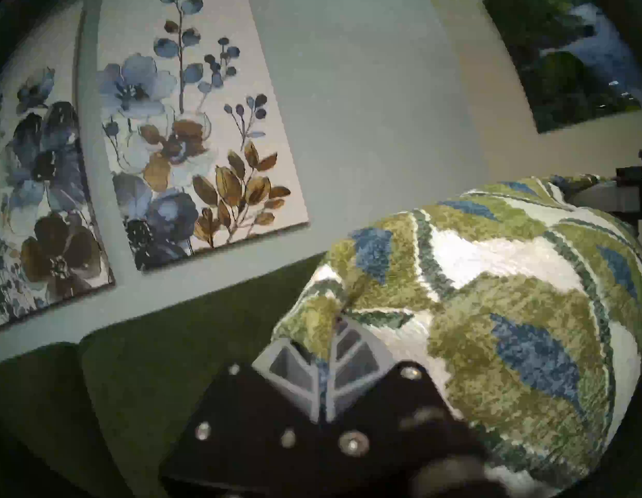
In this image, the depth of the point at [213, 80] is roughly 81.9 cm.
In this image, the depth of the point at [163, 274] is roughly 80.1 cm.
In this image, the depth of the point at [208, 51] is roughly 80.4 cm.
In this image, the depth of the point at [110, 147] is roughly 70.9 cm.
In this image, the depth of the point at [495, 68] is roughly 114.2 cm.
